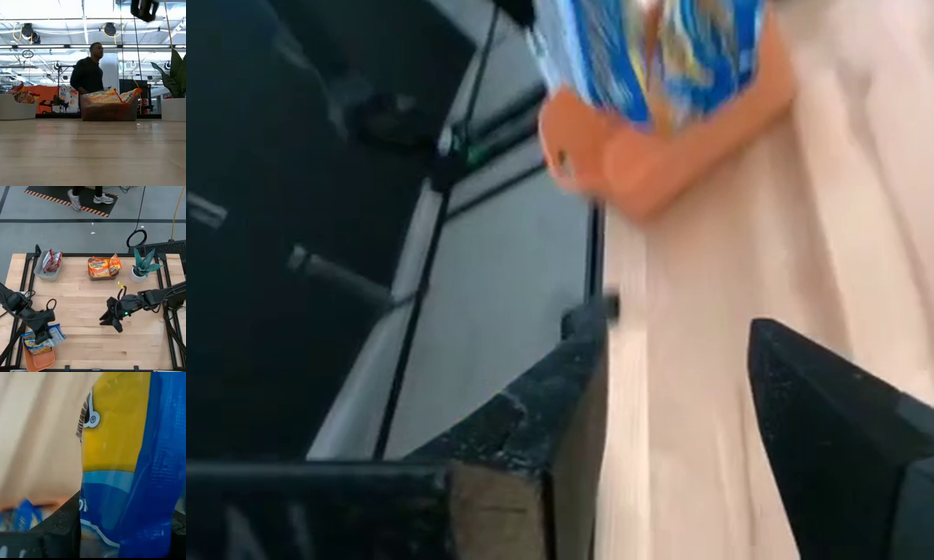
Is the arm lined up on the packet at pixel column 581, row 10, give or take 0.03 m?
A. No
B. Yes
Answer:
A
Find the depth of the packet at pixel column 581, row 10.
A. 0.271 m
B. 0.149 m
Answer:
A
